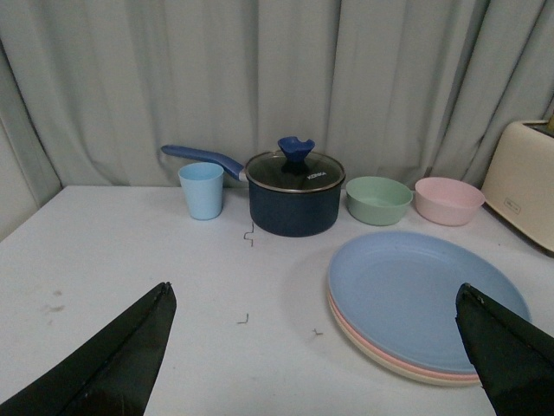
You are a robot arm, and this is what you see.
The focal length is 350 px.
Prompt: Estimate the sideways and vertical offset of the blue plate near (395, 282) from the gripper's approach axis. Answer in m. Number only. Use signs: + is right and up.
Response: (0.151, -0.244)

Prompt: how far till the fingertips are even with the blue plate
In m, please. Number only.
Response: 0.279

